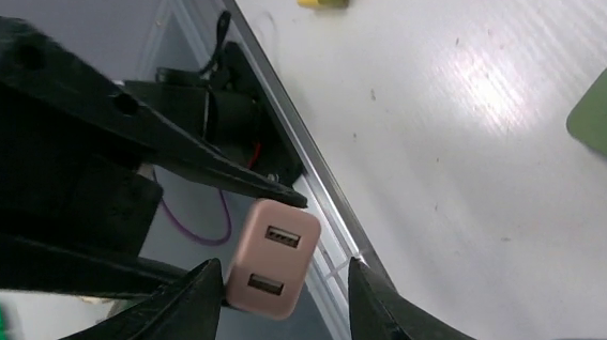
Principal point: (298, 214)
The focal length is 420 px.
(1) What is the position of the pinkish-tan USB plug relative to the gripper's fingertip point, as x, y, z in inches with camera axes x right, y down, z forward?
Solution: (0.0, -0.4, 0.0)
